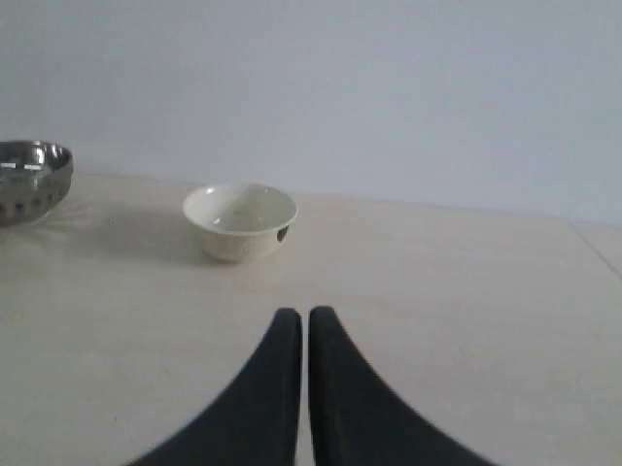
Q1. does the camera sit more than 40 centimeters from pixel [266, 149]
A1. Yes

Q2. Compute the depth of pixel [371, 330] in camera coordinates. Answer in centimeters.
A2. 43.9 centimeters

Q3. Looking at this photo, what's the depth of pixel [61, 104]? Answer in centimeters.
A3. 65.3 centimeters

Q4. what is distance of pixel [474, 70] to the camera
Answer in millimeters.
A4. 609 millimeters

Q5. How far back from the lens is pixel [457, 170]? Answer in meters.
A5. 0.674 meters

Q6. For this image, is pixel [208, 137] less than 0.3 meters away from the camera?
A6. No

